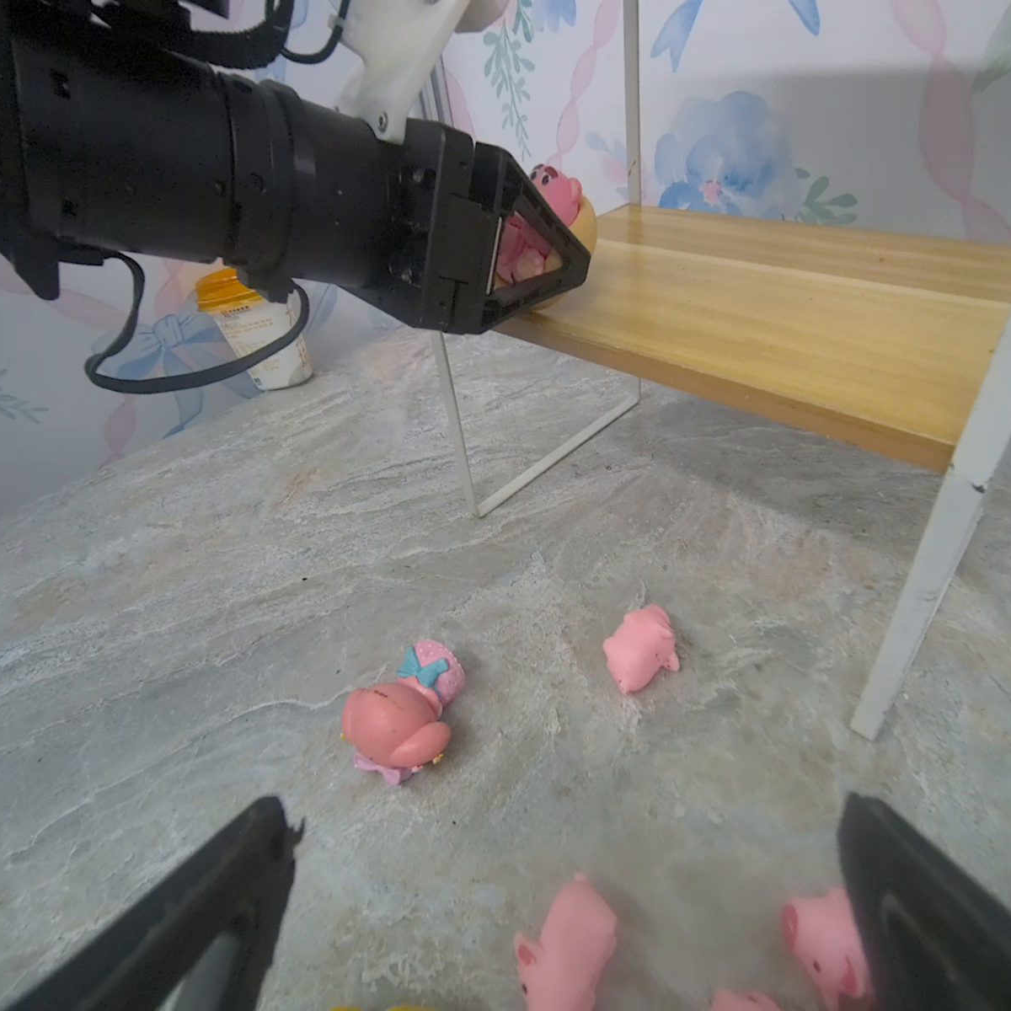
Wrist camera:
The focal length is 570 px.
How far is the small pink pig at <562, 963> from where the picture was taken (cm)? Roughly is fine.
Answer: about 20 cm
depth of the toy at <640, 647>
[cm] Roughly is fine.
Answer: about 30 cm
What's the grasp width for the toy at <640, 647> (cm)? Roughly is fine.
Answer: about 4 cm
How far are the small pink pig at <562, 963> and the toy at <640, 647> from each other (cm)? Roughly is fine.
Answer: about 13 cm
